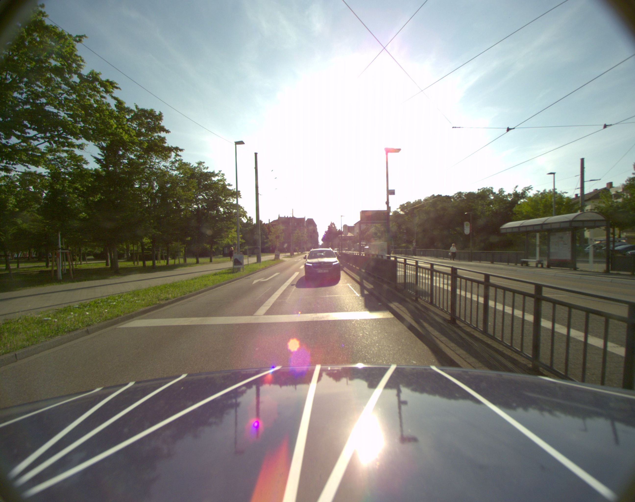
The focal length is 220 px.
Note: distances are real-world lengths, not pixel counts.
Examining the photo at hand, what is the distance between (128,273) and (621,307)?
22.5 metres

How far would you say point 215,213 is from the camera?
22.7 m

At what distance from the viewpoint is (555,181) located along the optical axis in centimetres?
2258

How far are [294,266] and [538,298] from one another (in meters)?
16.7

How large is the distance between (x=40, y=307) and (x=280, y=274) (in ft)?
33.3

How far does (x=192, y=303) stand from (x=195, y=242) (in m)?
17.4

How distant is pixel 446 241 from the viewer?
45.1 m

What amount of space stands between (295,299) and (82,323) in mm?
5058

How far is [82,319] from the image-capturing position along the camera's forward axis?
532 cm

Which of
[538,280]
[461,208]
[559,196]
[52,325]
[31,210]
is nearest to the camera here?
[52,325]

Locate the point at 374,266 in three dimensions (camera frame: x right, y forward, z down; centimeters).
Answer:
(225, 895, 50)

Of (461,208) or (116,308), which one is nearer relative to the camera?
(116,308)

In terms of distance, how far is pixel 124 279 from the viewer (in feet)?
38.6

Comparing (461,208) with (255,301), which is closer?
(255,301)

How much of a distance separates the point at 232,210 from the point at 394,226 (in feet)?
91.7

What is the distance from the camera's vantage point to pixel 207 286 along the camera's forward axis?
31.8 feet

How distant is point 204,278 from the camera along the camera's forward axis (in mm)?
11662

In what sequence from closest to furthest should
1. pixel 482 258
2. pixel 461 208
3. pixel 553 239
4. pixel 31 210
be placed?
pixel 31 210 < pixel 553 239 < pixel 482 258 < pixel 461 208

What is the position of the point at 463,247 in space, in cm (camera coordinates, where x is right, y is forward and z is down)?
(2835, 4373, -122)

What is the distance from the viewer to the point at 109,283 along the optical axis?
1018cm

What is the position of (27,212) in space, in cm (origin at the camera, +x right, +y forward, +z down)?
(-1486, 1139, -210)

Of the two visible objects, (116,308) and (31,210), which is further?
(31,210)

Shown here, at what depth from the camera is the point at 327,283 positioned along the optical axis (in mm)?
10544
